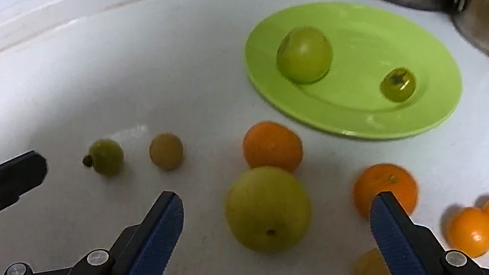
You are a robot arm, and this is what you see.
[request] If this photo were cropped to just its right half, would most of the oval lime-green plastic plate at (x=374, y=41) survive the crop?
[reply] yes
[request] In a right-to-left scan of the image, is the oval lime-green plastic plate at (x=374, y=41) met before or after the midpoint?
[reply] before
